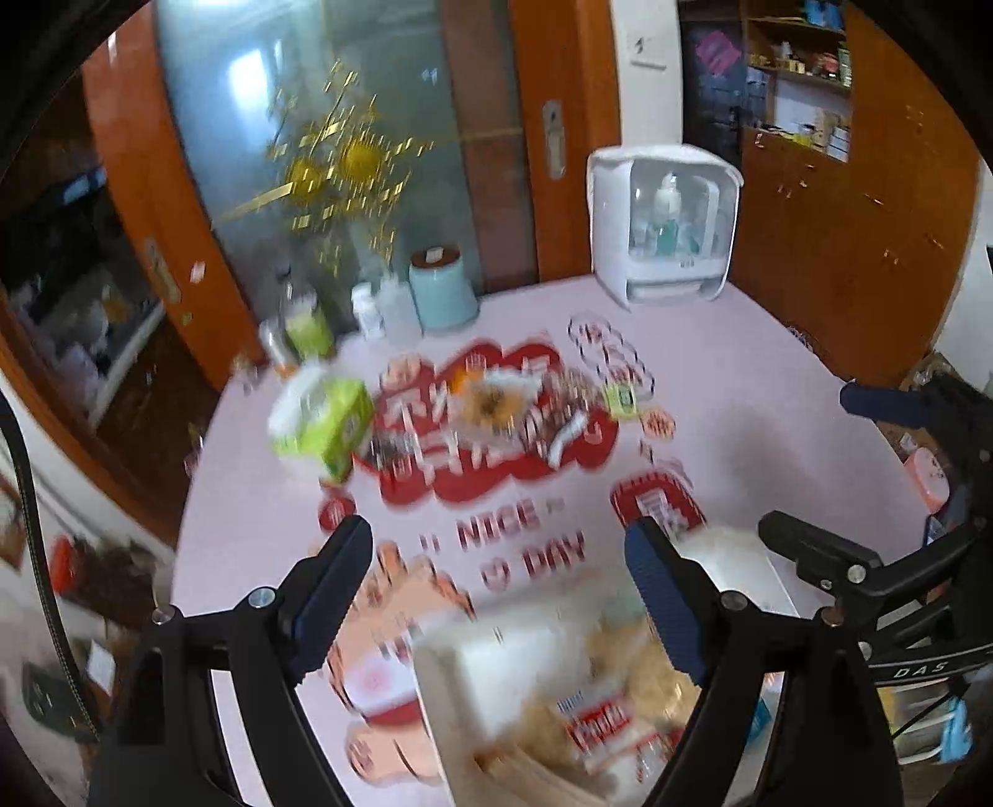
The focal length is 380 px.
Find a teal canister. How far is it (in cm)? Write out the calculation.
Location: (446, 301)
Edge pixels: (414, 297), (468, 279)
Size in pixels = √((468 − 414)² + (297 − 279)²) = 57 px
Physical size ≈ 9.8 cm
Depth = focal length × physical size / size in pixels = 380 × 9.8 / 57 = 65.3 cm
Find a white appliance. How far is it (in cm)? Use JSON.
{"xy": [663, 205], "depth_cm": 53.6}
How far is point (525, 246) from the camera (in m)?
0.735
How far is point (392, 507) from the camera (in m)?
0.452
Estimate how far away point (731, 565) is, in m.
0.312
